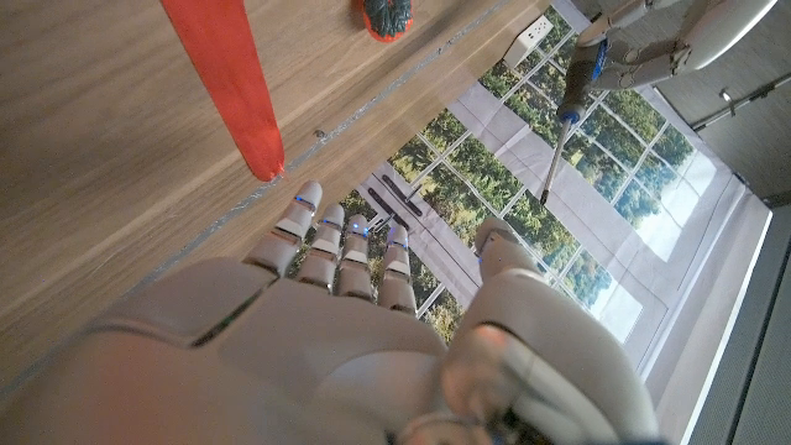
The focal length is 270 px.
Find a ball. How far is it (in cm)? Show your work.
Position in the image: (386, 15)
Edges: (363, 21), (412, 21)
Size in pixels = 412 - 363 = 49 px
Real size: about 3.9 cm
Distance = focal length * real size / size in pixels = 270 * 3.9 / 49 = 21.5 cm
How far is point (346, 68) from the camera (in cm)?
27.9
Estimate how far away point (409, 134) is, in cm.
63.8
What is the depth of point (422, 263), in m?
0.60
